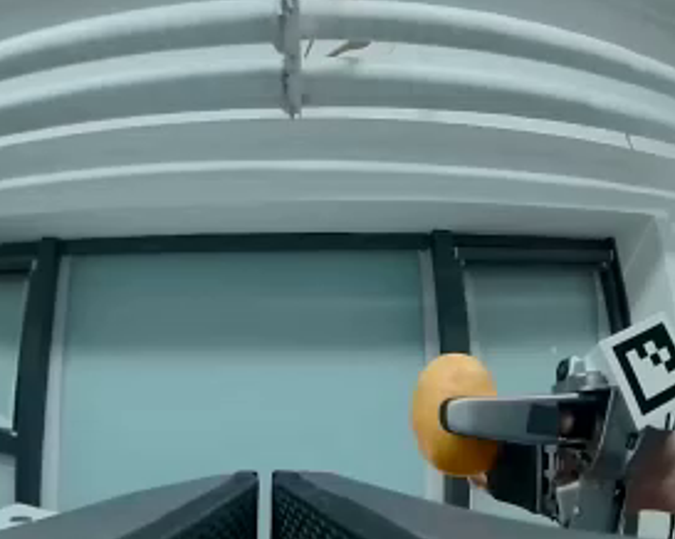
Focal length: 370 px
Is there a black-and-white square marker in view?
Yes, there's one at the right edge.

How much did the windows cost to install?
Can't tell from a photo.

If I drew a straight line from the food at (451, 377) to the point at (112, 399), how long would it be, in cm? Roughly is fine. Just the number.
149

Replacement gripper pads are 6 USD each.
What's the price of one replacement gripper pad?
6 USD

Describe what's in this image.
A wrist-camera view looking up at dark-framed windows and white ceiling pipes, with dark gripper jaws at the bottom and a second gripper-like device at the right by a rounded orange object.

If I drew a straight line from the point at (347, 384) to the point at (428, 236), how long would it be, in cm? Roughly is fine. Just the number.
71

